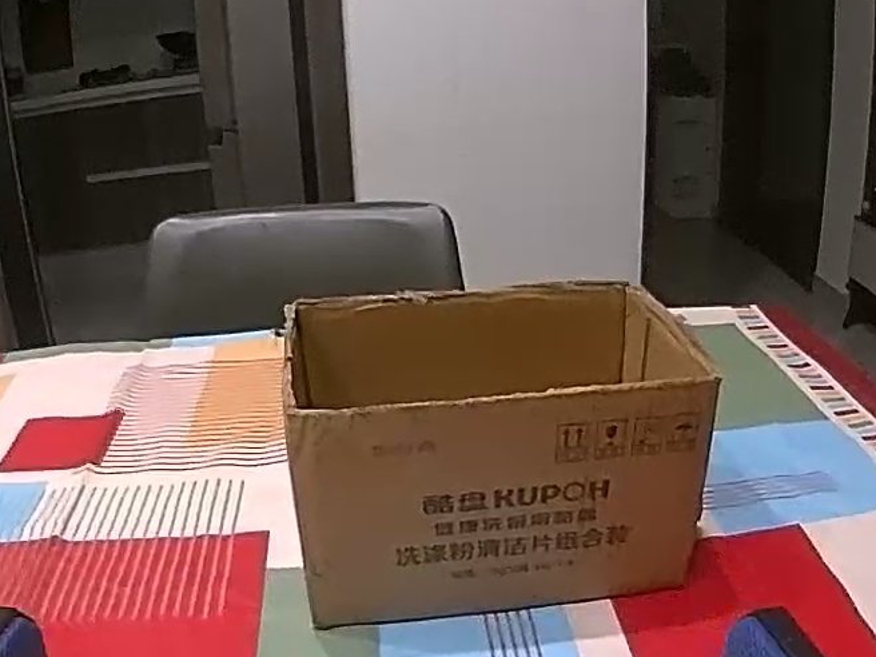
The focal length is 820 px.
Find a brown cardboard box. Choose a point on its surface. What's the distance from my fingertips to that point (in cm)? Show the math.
Where the fingertips would meet: pixel (382, 594), depth ≈ 13.1 cm
Brown cardboard box: pixel (486, 452), depth ≈ 41.7 cm
Forward = object depth − fingertip depth = 41.7 − 13.1 = 28.6 cm
Right of the fingertips ≈ 5.3 cm
Down from the fingertips ≈ 0.2 cm
Distance = √(forward² + right² + down²) = √(28.6² + 5.3² + 0.2²) = 29.1 cm
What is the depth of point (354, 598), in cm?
46.1
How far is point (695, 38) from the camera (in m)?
3.39
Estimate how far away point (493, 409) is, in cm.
40.6
